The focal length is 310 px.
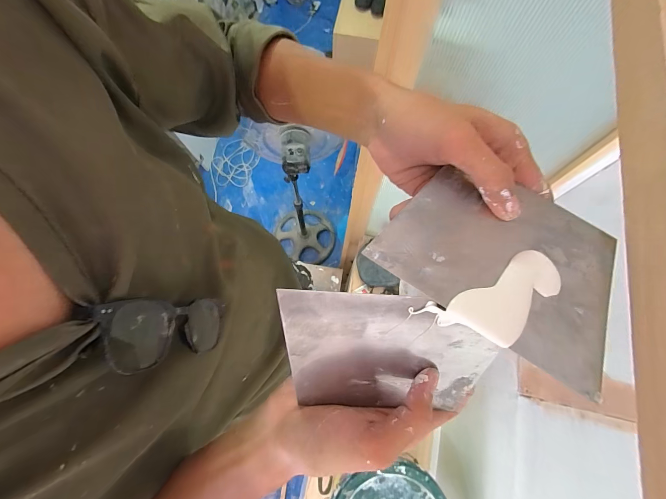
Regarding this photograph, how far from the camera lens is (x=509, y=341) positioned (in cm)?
16.6

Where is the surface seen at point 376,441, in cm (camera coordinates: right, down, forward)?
(2.5, 11.0, 17.7)

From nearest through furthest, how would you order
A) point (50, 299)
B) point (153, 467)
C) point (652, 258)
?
point (50, 299)
point (652, 258)
point (153, 467)

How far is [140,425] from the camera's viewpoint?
0.20 meters

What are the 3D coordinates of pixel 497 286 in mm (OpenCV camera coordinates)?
(93, 21, 175)

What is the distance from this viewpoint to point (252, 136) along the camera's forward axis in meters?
1.28

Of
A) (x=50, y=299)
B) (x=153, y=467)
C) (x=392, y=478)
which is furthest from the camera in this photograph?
(x=392, y=478)

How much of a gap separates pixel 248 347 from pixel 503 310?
29.2 cm

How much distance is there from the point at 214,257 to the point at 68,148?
14.8 cm

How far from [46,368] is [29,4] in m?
0.19

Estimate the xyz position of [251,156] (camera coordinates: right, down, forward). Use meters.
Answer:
(-0.640, -0.735, 2.447)

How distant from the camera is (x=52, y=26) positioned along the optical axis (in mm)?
173

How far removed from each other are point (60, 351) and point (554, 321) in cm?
26.5

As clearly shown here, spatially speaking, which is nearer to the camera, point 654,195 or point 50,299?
point 50,299

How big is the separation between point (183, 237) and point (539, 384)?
74.2 cm

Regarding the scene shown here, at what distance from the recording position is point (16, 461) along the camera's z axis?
14.5 centimetres

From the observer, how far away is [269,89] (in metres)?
0.31

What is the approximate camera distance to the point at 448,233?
184 mm

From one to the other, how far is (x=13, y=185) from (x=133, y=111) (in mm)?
107

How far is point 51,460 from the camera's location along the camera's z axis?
0.512 ft

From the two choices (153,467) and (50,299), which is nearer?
(50,299)

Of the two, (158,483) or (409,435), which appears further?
(158,483)

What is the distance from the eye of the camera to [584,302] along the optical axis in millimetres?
180
